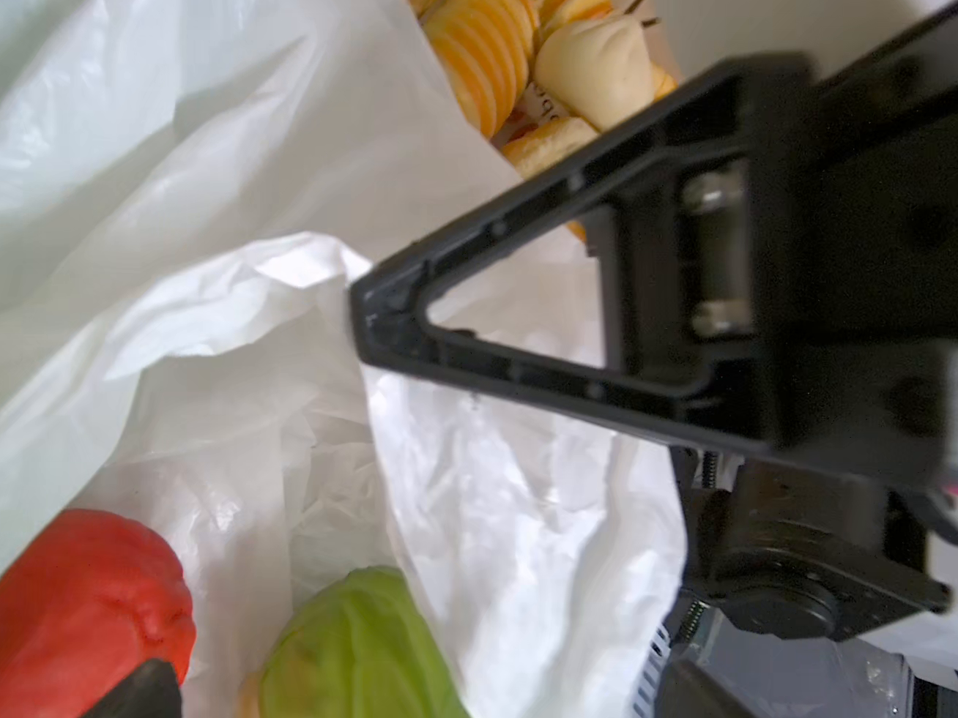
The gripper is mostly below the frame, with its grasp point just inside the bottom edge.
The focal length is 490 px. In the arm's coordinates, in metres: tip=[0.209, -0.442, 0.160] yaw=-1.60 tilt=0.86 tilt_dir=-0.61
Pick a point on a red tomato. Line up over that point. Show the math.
Red tomato: at (61, 638)
Spot straight below the gripper: (241, 605)
Error right in the picture ≈ -0.059 m
Error up in the picture ≈ 0.003 m
Picture right, in the arm's axes = (cos(yaw), sin(yaw)) = (cos(-1.60), sin(-1.60)) = (-0.029, -1.000)
Picture up, in the arm's axes = (-sin(yaw), cos(yaw)) = (1.000, -0.029)
Move = error right * picture right + error up * picture up = -0.059 * (-0.029, -1.000) + 0.003 * (1.000, -0.029) = (0.005, 0.059) m
Goal = tip + move = (0.209, -0.442) + (0.005, 0.059) = (0.214, -0.383) m
Length of the move = sqrt(0.005^2 + 0.059^2) = 0.059 m
Already lined up (within 0.02 m)? 0.059 >= 0.02, so no
